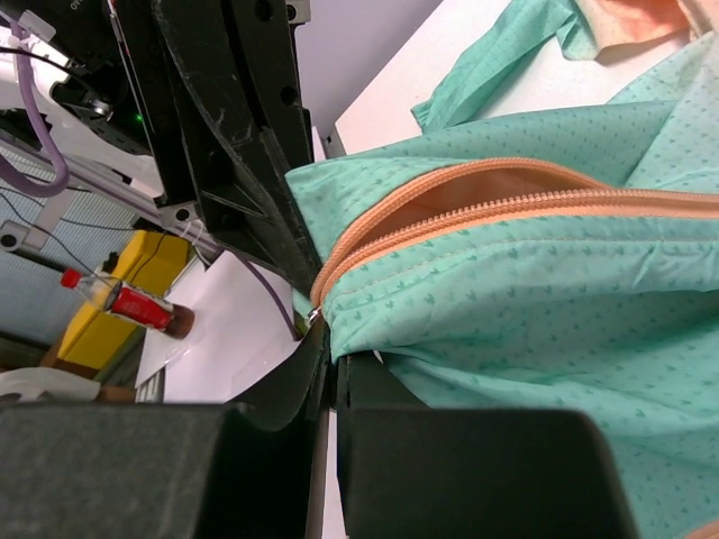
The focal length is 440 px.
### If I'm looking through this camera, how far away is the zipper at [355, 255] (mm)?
Approximately 128 millimeters.

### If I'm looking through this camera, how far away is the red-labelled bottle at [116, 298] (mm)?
Approximately 755 millimeters.

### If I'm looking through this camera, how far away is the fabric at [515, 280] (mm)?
Approximately 118 millimeters.

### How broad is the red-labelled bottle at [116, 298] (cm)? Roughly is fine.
Approximately 6 centimeters.

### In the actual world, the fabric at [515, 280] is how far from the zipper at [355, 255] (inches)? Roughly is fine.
Approximately 2 inches.

